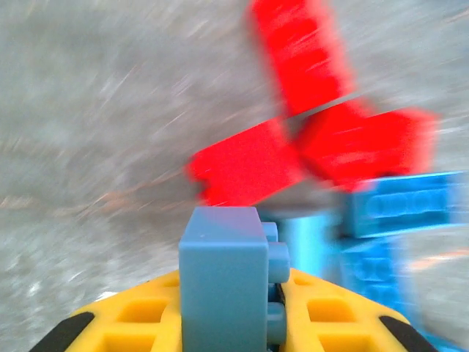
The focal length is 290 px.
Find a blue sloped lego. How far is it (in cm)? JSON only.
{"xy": [419, 202], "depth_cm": 16.2}
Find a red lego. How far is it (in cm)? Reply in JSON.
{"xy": [251, 165], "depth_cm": 12.8}
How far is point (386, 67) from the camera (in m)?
0.182
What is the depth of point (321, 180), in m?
0.172
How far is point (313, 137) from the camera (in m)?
0.141
